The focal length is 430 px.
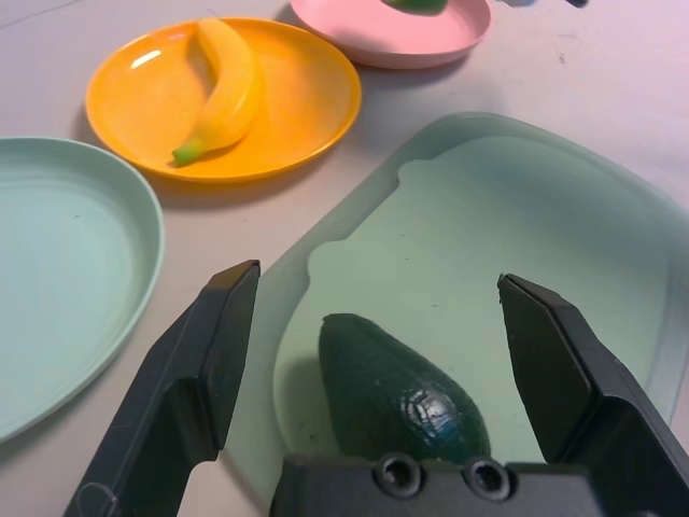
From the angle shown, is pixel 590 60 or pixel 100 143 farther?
pixel 590 60

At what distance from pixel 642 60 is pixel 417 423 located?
1.501ft

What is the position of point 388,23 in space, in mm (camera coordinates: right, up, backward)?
(45, 239, -425)

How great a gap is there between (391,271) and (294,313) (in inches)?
2.54

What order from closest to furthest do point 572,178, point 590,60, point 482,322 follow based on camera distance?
point 482,322 → point 572,178 → point 590,60

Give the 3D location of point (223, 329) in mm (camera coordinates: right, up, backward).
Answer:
(-26, -15, -93)

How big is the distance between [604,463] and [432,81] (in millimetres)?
365

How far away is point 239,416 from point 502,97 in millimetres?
335

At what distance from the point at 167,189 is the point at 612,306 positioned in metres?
0.300

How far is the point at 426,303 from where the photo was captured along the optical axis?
249mm

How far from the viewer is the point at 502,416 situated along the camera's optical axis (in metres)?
0.211

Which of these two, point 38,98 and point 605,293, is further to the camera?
point 38,98

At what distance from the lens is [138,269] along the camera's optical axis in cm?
24.9

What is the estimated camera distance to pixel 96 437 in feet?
0.675

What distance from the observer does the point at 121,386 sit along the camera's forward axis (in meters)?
0.221

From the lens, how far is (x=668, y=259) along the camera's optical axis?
0.273m

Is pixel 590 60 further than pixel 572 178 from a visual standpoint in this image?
Yes

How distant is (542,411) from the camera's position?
0.097 meters

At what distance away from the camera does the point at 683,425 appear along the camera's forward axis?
21.3 cm

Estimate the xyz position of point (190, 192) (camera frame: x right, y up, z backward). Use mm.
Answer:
(-108, 49, -301)

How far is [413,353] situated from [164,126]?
263 millimetres

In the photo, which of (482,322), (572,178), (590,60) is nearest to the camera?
(482,322)

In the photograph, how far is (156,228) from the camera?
0.825ft
